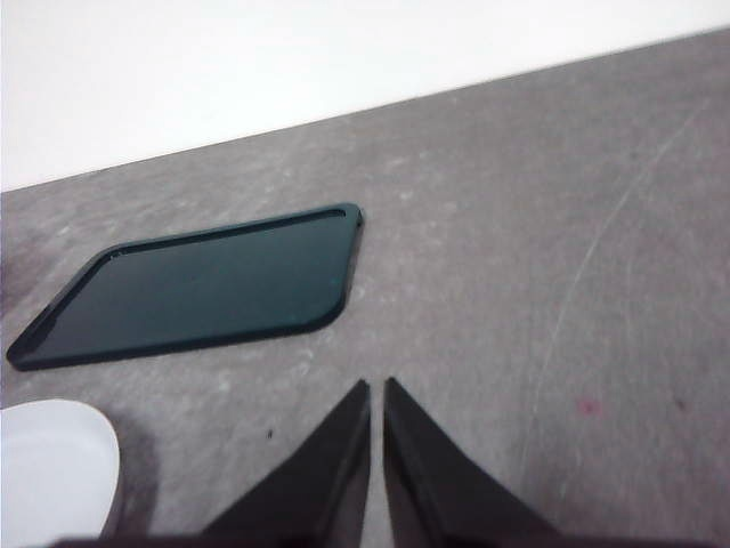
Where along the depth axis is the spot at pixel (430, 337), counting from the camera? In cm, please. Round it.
30 centimetres

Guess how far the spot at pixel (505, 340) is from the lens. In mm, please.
284 millimetres

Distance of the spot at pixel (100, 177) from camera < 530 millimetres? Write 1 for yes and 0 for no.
0

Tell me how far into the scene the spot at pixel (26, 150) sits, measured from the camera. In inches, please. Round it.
30 inches

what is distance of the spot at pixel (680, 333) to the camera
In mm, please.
257 millimetres

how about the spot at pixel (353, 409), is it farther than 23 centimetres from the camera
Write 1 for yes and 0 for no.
0

